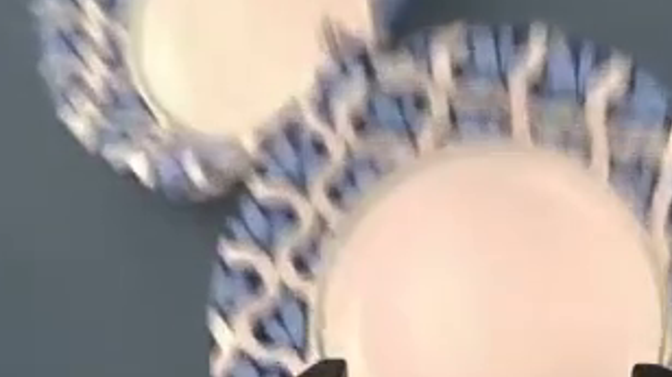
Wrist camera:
In this image, the depth of the spot at pixel (x=533, y=349) is roughly 25.4 cm.
Along the camera's viewing axis, the spot at pixel (x=596, y=131) is 23.4 cm out.
The camera is separated from the spot at pixel (x=452, y=49) by 25.6 cm.
